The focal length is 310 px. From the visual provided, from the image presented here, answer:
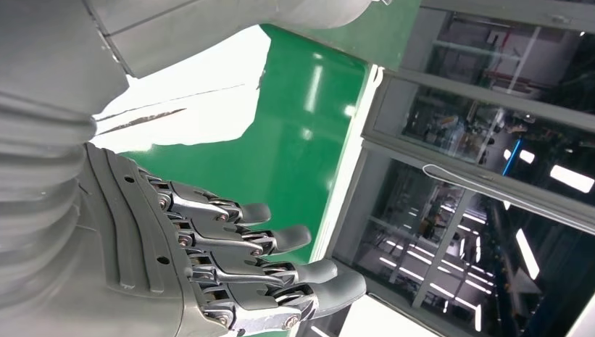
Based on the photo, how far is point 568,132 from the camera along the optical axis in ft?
7.289

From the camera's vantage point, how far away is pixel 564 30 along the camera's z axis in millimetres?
2205

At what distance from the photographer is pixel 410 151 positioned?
2.607 meters

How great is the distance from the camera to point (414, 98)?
2.716m

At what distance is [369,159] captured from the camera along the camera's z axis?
292.1 centimetres

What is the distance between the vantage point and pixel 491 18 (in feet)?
7.900

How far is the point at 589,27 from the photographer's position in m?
2.122

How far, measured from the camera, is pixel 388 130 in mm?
2823

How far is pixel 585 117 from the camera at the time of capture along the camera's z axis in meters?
2.155
